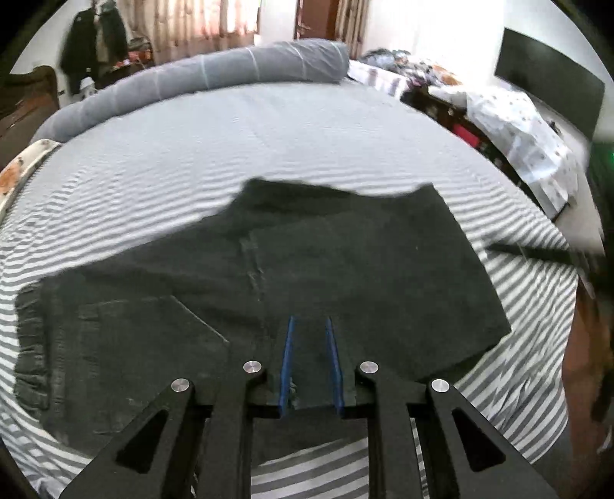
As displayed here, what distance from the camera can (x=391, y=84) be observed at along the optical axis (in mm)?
1553

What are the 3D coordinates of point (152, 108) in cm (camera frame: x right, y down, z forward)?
(-54.6, -53.9, 58.1)

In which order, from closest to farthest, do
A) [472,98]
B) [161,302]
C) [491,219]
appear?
[161,302] < [491,219] < [472,98]

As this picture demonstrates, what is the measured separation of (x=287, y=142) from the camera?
1.209ft

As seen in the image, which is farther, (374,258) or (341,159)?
(341,159)

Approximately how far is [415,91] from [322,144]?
1.759 m

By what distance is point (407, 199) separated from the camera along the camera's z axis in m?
0.268

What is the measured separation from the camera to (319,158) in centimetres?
33.8

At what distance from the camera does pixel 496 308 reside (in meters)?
0.181

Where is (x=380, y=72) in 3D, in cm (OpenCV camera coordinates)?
(68.4, -172.4, 160.3)

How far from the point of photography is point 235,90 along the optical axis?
0.670 metres

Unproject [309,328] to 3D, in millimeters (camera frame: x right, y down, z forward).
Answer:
(2, 49, 167)

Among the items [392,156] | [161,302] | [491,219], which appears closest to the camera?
[161,302]

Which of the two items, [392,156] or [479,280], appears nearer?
[479,280]

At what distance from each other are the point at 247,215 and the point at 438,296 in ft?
0.662

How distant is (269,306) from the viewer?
0.176 m

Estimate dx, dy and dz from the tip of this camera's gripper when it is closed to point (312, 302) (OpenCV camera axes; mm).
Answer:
(5, -2, 51)

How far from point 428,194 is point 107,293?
15.06 inches

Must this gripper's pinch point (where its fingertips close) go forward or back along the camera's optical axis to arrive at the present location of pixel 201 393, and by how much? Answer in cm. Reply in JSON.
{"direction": "back", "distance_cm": 6.7}

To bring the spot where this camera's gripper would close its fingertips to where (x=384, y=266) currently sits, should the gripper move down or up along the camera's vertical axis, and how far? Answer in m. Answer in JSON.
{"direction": "up", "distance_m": 0.029}

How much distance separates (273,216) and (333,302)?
108mm

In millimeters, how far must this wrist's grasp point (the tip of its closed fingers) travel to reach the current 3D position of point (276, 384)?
62

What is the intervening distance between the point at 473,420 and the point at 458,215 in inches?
12.56

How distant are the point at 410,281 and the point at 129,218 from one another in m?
0.321

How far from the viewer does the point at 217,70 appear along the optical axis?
0.649 m

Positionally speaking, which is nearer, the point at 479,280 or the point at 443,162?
the point at 479,280

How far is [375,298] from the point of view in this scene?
186mm
